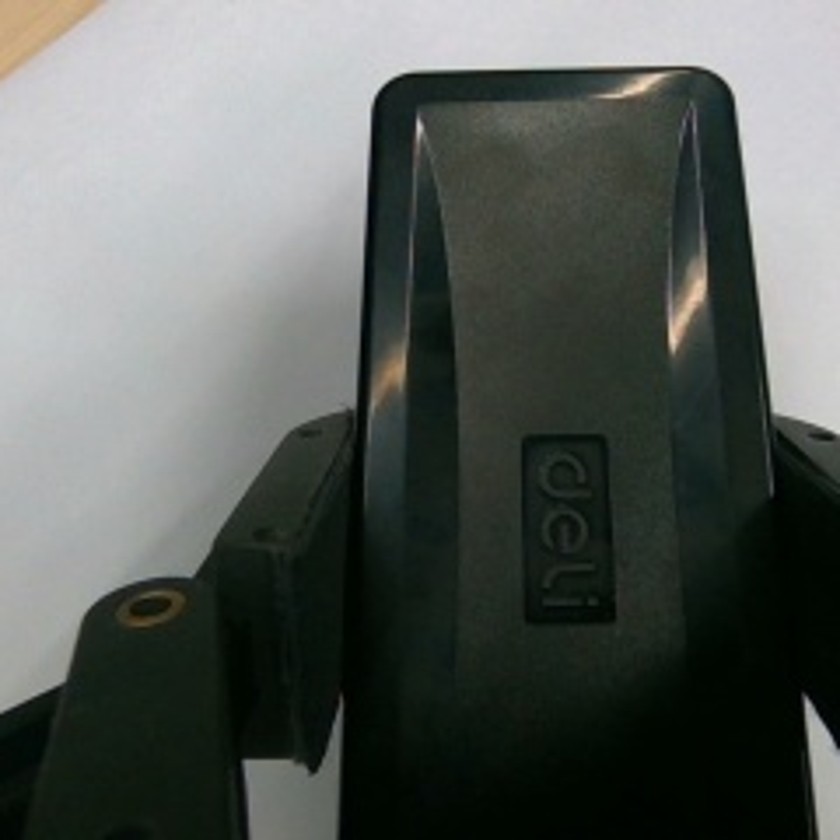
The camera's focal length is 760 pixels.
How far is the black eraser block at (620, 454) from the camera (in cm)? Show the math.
Physical span: about 4.3 cm
Endpoints: (362, 454), (768, 454)
Span in the image = 768 - 362 = 406 px
Distance = focal length * physical span / span in the image = 760 * 4.3 / 406 = 8.0 cm
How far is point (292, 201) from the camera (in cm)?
16.8
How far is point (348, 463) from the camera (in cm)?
8.4
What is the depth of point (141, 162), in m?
0.170
